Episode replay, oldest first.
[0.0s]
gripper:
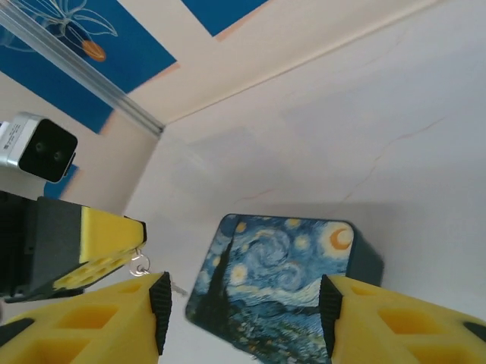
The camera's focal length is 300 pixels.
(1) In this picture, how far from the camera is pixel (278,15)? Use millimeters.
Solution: 538 mm.
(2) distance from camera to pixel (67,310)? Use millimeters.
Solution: 68 mm.
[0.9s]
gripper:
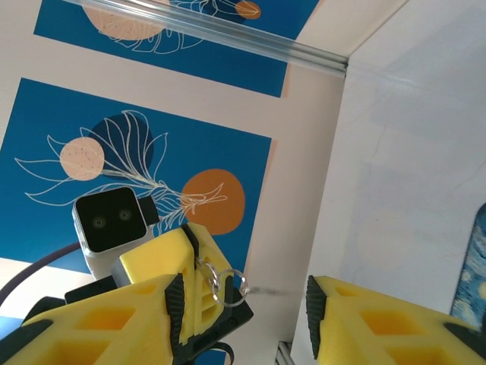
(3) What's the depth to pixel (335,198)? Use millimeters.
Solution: 613 mm.
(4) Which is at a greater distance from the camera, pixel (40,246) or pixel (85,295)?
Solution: Pixel (40,246).
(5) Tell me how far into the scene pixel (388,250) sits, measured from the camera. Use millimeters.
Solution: 409 mm.
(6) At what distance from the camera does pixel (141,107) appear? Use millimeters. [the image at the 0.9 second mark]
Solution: 722 mm.
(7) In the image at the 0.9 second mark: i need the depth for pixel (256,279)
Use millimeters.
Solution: 732 mm.
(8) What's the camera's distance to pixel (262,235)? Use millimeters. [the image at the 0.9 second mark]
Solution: 740 mm.
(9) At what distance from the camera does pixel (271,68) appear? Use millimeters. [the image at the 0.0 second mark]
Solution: 640 mm.
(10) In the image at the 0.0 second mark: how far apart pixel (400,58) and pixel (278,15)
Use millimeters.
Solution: 235 mm.
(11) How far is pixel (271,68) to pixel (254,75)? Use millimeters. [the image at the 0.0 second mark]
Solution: 45 mm.
